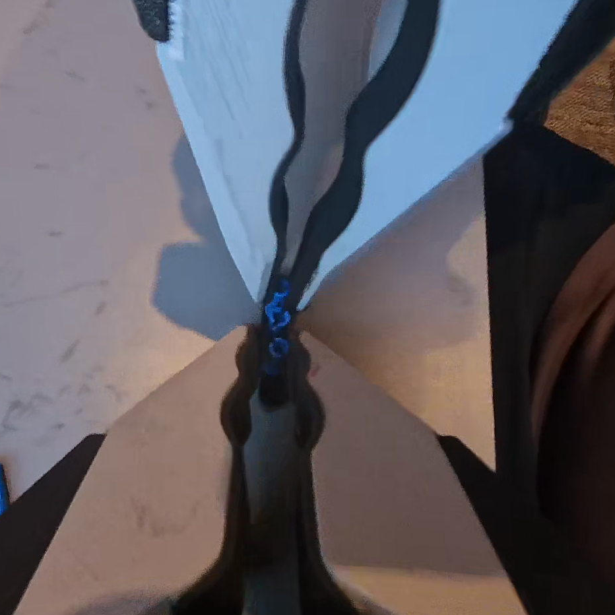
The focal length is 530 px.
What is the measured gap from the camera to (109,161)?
0.169 metres

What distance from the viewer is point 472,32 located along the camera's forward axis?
0.293ft

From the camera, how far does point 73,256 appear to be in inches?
6.12

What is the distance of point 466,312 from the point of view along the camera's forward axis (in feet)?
0.552

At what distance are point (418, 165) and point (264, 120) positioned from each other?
0.096 ft

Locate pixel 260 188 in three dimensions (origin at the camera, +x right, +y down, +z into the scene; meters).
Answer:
(-0.010, -0.022, 0.108)

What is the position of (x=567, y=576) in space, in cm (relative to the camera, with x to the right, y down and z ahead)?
(3.4, 3.6, 6.9)

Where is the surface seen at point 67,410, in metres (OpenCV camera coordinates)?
(-0.066, 0.029, 0.138)

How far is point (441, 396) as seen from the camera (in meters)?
0.157

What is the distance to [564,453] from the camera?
8.79 inches

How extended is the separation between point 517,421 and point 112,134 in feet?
0.658

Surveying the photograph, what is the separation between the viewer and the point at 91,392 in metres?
0.141

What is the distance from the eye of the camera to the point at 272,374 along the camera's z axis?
0.485 ft

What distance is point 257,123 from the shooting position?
0.100 metres
